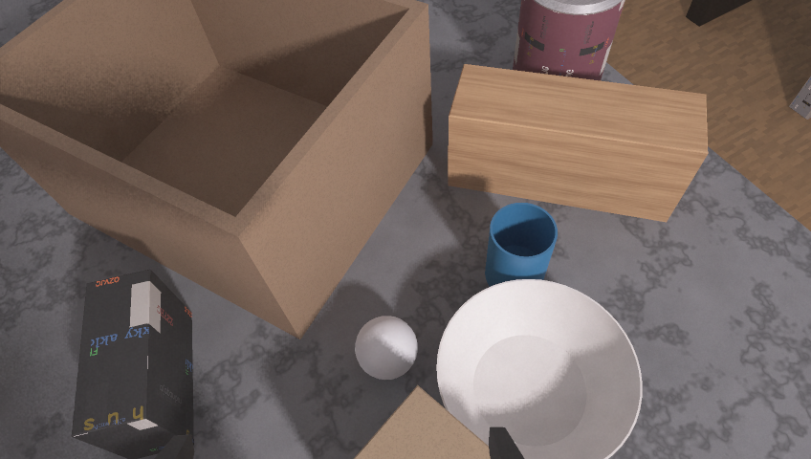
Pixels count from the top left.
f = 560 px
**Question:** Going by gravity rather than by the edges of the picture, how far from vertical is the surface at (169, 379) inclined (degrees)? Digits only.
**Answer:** 0

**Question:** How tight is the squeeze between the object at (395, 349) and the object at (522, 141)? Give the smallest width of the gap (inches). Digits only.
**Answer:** 5.0

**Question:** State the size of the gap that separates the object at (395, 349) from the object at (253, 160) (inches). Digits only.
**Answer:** 1.6

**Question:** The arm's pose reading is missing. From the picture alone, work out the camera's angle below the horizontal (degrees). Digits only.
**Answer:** 57

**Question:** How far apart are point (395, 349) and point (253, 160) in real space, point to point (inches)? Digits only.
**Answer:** 8.5

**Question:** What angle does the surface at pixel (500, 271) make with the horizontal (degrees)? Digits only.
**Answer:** 90

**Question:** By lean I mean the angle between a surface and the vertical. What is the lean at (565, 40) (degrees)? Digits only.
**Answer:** 0

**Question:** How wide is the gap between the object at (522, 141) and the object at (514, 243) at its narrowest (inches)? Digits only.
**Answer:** 1.8

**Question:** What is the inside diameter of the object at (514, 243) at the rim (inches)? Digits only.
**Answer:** 1.5

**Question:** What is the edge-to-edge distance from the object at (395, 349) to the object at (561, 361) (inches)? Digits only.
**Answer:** 0.7

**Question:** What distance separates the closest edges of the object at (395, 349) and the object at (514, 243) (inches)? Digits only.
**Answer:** 2.6

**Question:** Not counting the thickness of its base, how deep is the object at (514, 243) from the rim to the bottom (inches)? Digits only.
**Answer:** 2.0

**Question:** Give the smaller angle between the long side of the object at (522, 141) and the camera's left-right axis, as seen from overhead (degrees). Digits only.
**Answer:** 15

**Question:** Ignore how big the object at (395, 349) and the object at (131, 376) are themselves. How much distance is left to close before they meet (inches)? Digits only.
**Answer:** 4.4

